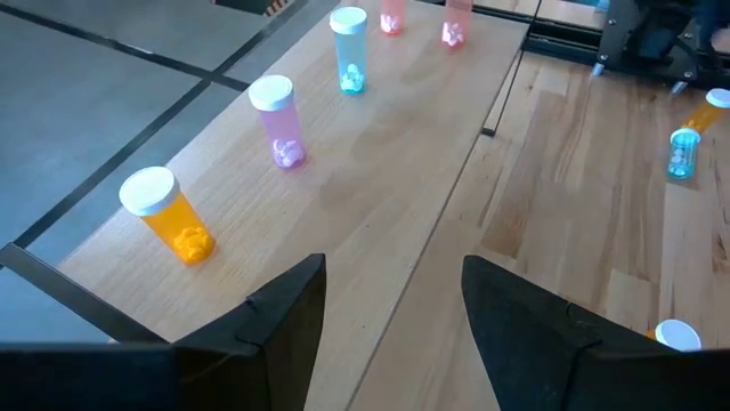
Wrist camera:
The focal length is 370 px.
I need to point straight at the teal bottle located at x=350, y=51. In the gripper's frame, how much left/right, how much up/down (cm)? left by 2.4 cm, up by 7.2 cm
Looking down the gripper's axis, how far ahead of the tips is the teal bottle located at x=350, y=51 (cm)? 21.1 cm
